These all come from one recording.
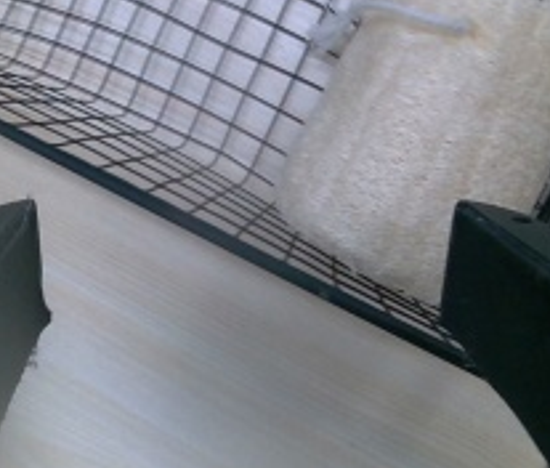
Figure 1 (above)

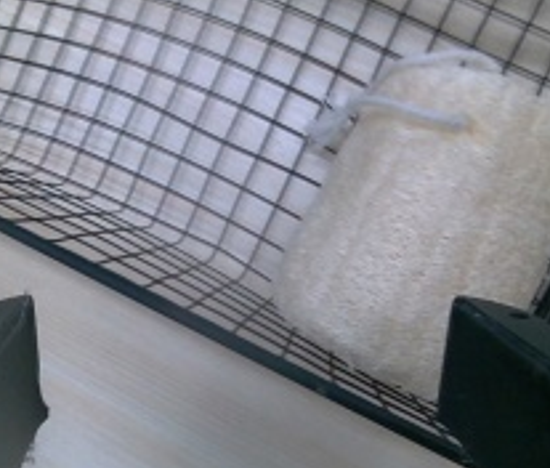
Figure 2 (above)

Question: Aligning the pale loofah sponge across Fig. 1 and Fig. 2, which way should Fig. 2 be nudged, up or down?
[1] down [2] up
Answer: [2] up

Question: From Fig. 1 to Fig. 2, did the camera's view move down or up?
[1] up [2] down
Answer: [1] up

